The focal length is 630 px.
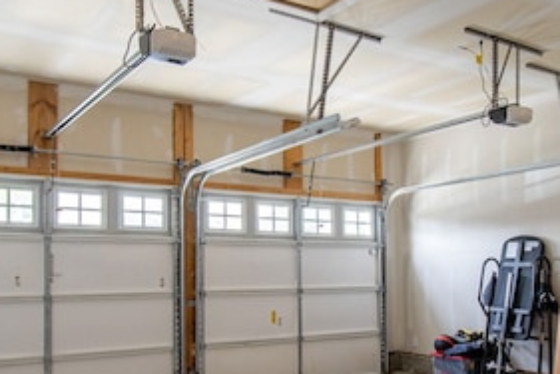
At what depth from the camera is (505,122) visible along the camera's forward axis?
5.09 meters

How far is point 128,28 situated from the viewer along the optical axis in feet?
16.7

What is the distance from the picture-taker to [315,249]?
785 centimetres

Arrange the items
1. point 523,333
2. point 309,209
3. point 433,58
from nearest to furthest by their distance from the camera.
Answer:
point 433,58
point 523,333
point 309,209

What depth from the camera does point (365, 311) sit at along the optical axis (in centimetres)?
818

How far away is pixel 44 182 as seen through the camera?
6247mm

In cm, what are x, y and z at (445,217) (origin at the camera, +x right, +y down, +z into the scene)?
(212, 41, 808)

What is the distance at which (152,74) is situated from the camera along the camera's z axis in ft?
20.4

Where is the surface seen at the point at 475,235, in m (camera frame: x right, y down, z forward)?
(2.37, 0.60, 7.62)

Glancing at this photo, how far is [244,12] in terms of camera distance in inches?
188

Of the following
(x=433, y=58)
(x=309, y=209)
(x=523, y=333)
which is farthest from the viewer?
(x=309, y=209)

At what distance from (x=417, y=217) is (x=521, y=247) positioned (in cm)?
179

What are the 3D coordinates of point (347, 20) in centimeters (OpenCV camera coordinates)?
(52, -124, 491)

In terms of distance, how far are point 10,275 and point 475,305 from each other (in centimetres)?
516

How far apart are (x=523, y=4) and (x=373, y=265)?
4466 millimetres

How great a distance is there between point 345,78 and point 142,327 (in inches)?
129

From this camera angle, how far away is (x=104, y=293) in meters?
6.41

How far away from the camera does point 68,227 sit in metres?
6.33

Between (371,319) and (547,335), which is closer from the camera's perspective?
(547,335)

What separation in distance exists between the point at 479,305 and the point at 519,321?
2.28 feet

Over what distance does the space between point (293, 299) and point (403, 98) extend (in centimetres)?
268

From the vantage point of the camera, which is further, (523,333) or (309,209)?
(309,209)

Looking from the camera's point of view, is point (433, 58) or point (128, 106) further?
point (128, 106)
